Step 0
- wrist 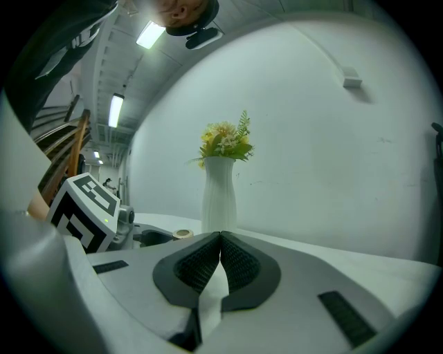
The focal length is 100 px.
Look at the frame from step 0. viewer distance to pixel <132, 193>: 65.3 inches
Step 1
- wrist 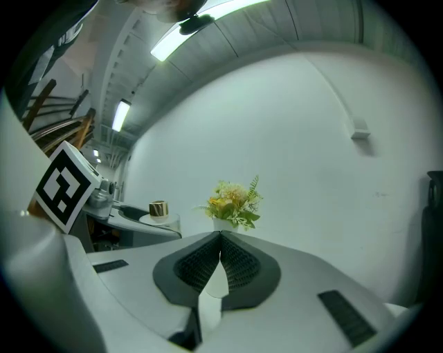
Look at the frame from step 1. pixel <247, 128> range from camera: 19.8 inches
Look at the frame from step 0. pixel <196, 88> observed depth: 26.4 inches
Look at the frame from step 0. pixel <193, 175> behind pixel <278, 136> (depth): 9.9 inches
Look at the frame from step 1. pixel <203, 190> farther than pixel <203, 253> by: 19.0 inches
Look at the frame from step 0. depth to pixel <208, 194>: 8.9 inches
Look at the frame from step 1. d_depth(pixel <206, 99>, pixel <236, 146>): 12.1 inches
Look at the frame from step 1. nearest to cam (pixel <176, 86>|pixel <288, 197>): pixel <288, 197>
